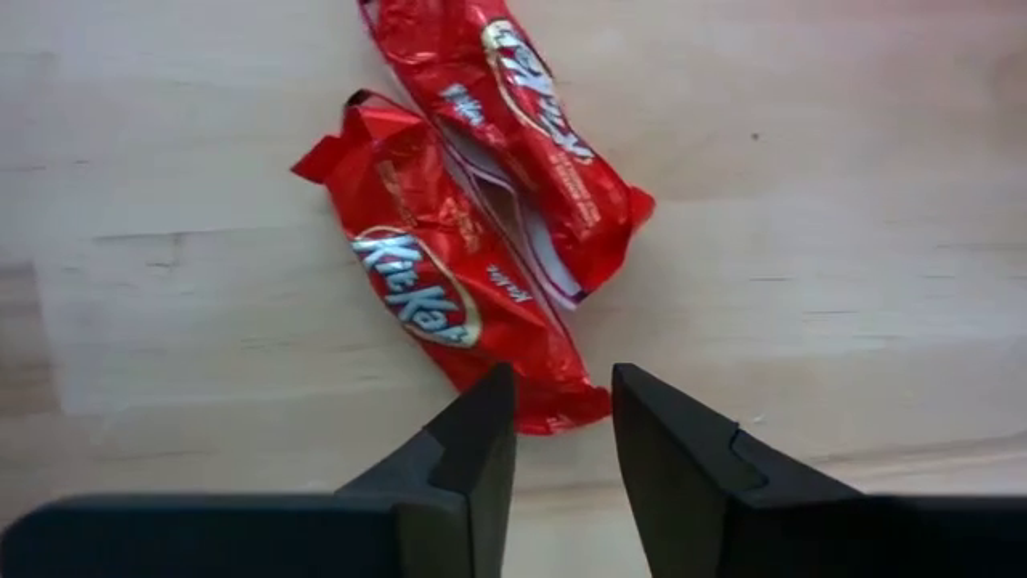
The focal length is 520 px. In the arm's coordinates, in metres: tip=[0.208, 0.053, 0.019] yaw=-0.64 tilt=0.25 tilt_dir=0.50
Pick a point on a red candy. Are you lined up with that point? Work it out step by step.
Red candy: at (451, 283)
Going straight down, the gripper lands at: (558, 373)
Offset right in the picture ≈ -0.023 m
Offset up in the picture ≈ 0.021 m
Picture right, in the arm's axes = (cos(yaw), sin(yaw)) = (cos(-0.64), sin(-0.64)) = (0.802, -0.597)
Picture up, in the arm's axes = (-sin(yaw), cos(yaw)) = (0.597, 0.802)
Move = offset right × picture right + offset up × picture up = -0.023 × (0.802, -0.597) + 0.021 × (0.597, 0.802) = (-0.006, 0.031) m
New position = tip + move = (0.208, 0.053) + (-0.006, 0.031) = (0.202, 0.084) m
Length of the move = √((-0.006)² + 0.031²) = 0.032 m
Lined up (within 0.02 m)? 0.032 ≥ 0.02, so no
